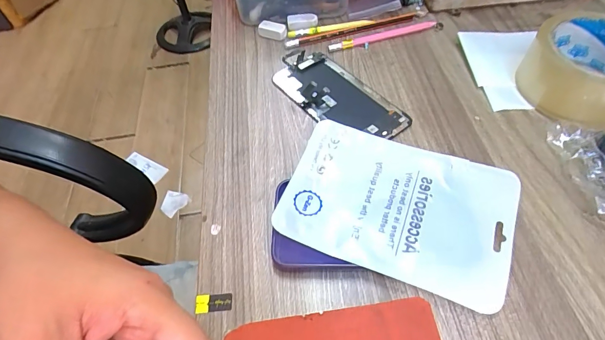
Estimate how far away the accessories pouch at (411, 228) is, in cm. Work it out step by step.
Endpoints: (293, 172), (512, 255)
Real size ≈ 17.1 cm
Size in pixels = √((512 - 293)² + (255 - 172)²) = 234 px
Focal length ≈ 360 px
Distance from the camera = focal length × real size / size in pixels = 360 × 17.1 / 234 = 26.3 cm
